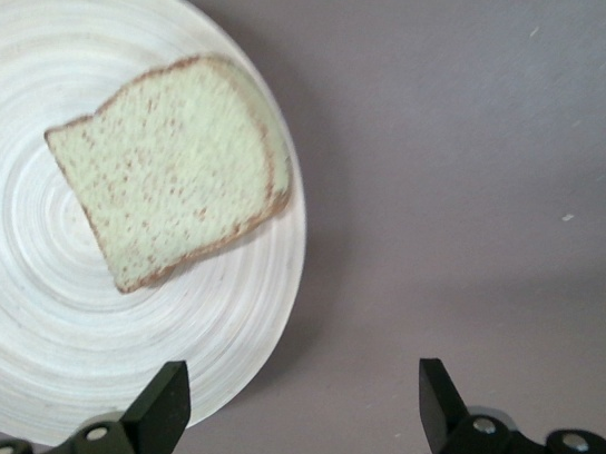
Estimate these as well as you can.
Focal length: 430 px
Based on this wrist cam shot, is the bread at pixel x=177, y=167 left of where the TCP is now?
Yep.
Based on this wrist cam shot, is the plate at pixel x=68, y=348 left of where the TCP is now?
Yep.
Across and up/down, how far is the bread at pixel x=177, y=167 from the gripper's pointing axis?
8.0 cm to the left, 7.6 cm up.
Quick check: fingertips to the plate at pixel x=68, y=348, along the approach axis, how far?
About 13.2 cm.
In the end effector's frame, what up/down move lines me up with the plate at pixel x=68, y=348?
5.0 cm down.
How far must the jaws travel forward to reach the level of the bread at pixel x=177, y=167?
About 10.2 cm.
